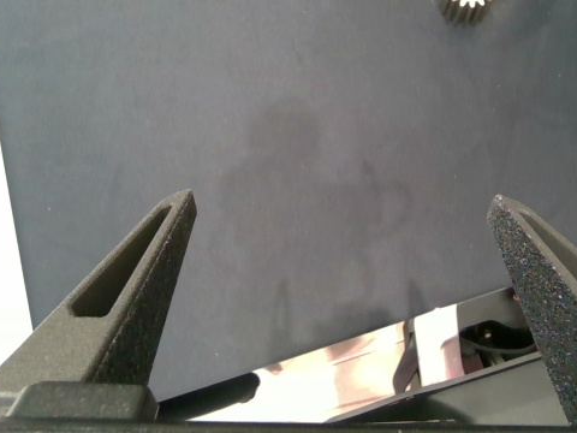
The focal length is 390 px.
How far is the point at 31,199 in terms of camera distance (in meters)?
0.38

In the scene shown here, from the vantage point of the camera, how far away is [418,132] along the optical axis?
0.34m

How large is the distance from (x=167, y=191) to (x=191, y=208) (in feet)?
0.84

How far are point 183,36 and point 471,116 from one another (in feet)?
0.93

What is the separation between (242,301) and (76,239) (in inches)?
6.43

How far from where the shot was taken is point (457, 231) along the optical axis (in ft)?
1.05

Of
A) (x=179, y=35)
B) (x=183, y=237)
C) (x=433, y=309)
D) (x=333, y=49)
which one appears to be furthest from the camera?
(x=179, y=35)

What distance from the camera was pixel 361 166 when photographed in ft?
1.12

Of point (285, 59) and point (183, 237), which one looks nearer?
point (183, 237)

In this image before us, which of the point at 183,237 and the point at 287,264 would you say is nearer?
the point at 183,237

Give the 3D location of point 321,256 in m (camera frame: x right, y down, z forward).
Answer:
(0.029, 0.034, 0.332)

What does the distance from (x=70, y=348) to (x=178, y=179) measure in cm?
30.3

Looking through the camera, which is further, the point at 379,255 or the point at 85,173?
the point at 85,173

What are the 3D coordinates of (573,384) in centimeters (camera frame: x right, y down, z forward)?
(6.2, 3.6, 8.1)

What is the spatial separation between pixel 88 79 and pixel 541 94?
16.68 inches

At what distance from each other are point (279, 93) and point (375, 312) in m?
0.21

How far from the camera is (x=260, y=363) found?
323mm

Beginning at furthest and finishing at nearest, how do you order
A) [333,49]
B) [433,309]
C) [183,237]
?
[333,49], [433,309], [183,237]

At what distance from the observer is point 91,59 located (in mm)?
394

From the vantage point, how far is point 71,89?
0.39 meters

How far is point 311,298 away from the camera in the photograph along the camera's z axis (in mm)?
327

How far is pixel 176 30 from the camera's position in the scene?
388 millimetres

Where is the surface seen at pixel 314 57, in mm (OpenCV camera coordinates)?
(25, -149, 364)
